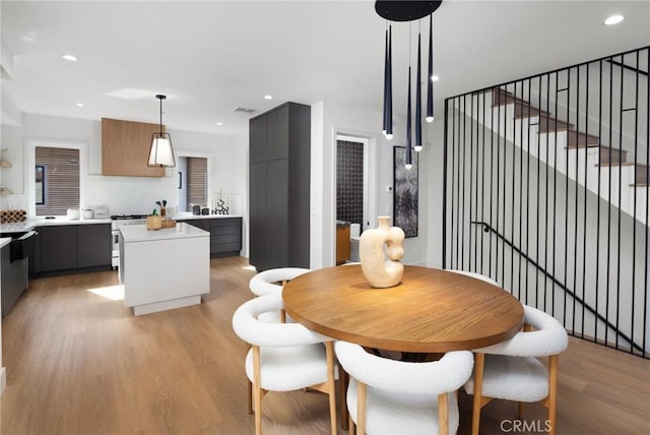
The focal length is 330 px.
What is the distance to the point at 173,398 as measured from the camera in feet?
6.73

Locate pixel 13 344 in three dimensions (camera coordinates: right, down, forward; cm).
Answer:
(-258, 105, 275)

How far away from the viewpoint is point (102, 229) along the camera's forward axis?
5152 mm

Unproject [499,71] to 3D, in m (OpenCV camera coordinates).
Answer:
(1.72, -1.44, 3.28)

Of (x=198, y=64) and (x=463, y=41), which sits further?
(x=198, y=64)

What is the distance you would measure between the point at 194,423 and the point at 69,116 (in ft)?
18.1

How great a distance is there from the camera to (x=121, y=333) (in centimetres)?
299

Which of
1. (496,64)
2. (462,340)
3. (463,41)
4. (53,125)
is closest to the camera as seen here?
(462,340)

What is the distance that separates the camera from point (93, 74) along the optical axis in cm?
339

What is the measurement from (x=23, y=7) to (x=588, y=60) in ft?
14.5

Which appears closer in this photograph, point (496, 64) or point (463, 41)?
point (463, 41)

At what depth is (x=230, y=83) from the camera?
145 inches

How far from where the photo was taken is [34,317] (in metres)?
3.35

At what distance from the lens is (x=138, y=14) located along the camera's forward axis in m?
2.28

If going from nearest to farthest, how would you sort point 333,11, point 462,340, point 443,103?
point 462,340 → point 333,11 → point 443,103

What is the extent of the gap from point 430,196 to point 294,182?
2533 mm

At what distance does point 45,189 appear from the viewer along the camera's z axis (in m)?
5.34

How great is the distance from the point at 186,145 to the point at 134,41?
398 cm

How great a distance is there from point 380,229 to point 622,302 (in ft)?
12.3

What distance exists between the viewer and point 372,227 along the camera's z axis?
4891 millimetres

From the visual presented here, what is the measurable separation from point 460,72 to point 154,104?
384cm

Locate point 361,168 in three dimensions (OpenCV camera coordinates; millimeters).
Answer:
(675, -922, 6227)

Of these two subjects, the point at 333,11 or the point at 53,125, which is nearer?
the point at 333,11
